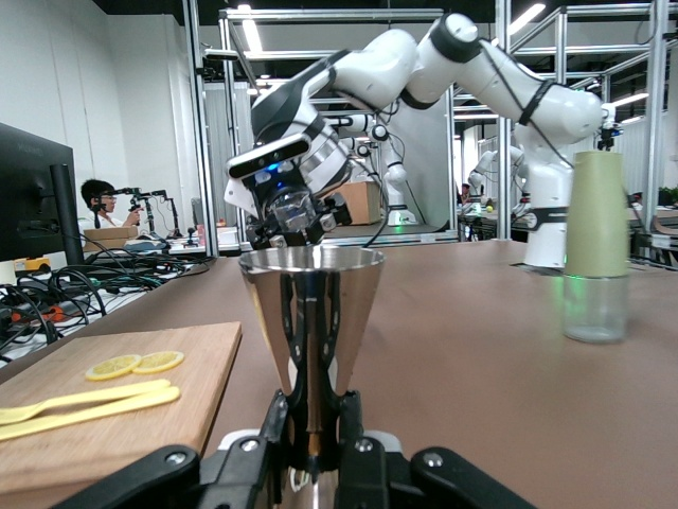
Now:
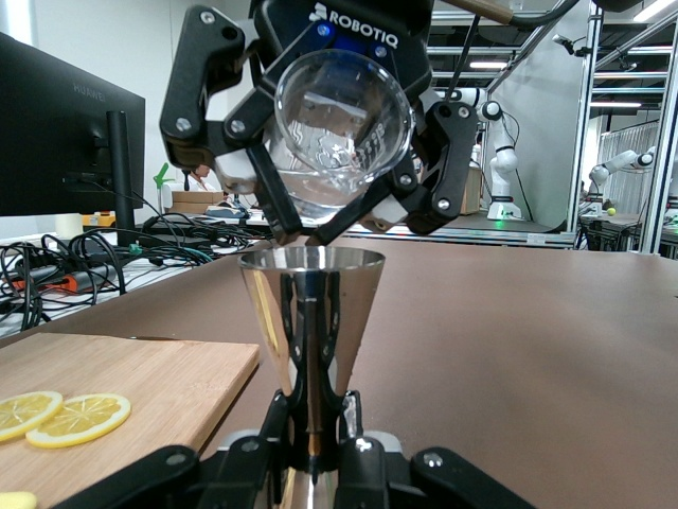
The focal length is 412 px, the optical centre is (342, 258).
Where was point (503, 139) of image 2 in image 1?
[392, 156]
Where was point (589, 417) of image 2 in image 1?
[437, 326]
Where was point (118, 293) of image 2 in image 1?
[100, 314]
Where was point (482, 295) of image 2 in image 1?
[382, 280]
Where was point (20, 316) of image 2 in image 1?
[43, 336]
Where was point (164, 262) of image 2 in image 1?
[120, 290]
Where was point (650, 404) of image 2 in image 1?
[470, 317]
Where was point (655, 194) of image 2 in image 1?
[503, 194]
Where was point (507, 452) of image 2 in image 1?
[393, 344]
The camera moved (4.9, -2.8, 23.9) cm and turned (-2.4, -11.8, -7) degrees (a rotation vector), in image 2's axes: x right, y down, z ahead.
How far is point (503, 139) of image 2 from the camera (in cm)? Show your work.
In image 1: (392, 156)
Lens distortion: small
Without the rotation = (392, 156) rotated by (2.4, 11.8, 7) degrees = (497, 144)
Parallax in x = 497 − 503 = -6 px, too small to triangulate
Estimated depth ≈ 246.0 cm
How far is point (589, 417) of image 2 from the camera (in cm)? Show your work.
In image 1: (437, 326)
Lens distortion: small
Without the rotation = (437, 326) rotated by (2.4, 11.8, 7) degrees = (522, 330)
Parallax in y = 330 − 417 = -87 px
Pixels from centre = 330 − 258 = 72 px
Depth = (focal length × move down − pixels from centre × move ahead) ÷ parallax = (412 × (-2.8) − 72 × 23.9) ÷ (-87) = (-1153.6 − 1720.8) ÷ (-87) = -2874.4 ÷ (-87) = 33.0 cm
